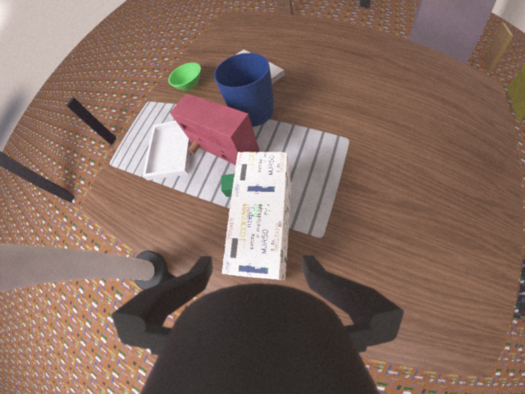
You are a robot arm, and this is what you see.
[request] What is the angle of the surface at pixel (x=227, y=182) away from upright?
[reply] roughly 90 degrees
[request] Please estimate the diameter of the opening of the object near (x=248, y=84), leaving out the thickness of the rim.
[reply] roughly 0.116 meters
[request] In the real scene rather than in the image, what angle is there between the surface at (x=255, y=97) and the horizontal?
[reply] roughly 88 degrees
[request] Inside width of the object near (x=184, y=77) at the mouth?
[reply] roughly 0.099 meters
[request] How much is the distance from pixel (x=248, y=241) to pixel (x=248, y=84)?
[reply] roughly 0.301 meters
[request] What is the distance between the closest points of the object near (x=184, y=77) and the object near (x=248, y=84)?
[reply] roughly 0.147 meters
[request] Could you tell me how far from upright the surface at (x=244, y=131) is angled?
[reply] roughly 0 degrees
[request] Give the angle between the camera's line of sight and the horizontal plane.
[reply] roughly 68 degrees
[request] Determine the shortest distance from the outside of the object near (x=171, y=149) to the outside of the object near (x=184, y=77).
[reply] roughly 0.114 meters
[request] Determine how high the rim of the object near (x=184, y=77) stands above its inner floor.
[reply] roughly 0.041 meters
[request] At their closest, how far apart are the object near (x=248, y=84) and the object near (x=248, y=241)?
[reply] roughly 0.150 meters
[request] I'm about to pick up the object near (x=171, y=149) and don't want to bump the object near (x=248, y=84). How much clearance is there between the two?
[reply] roughly 0.107 meters
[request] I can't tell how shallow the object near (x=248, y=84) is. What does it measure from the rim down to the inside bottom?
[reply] roughly 0.136 meters
